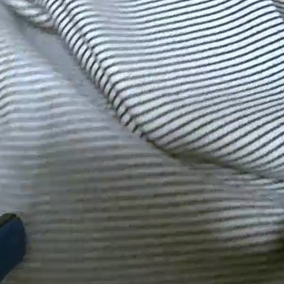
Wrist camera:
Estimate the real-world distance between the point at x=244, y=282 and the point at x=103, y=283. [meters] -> My estimate is 0.05 m.
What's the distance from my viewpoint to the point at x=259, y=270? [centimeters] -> I'd say 15 cm.
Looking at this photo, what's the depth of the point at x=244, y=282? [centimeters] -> 15 cm, roughly.
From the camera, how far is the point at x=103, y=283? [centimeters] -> 14 cm from the camera.
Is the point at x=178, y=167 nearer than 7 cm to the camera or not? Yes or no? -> No.
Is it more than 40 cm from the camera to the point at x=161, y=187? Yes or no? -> No.
